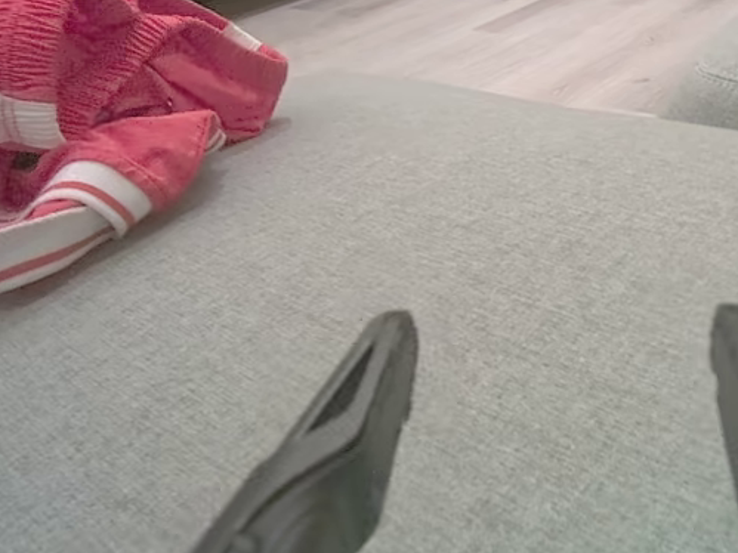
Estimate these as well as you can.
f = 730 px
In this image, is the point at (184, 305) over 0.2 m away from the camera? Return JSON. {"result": true}
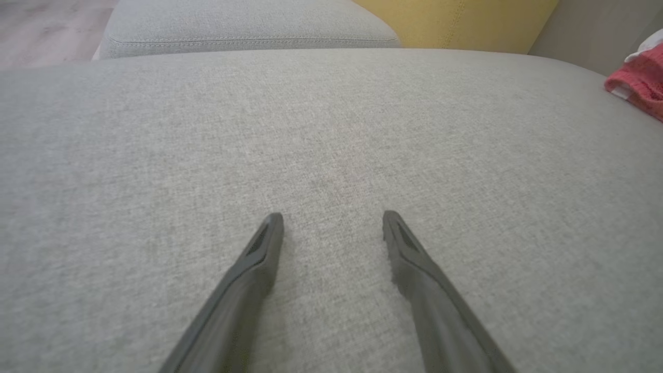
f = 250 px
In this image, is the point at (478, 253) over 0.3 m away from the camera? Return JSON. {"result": false}
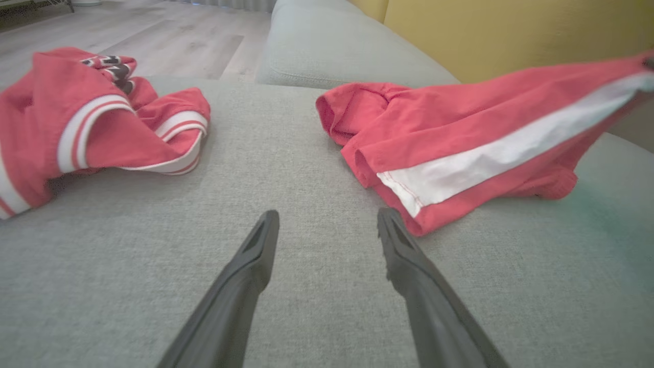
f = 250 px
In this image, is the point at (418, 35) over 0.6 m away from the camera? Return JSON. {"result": true}
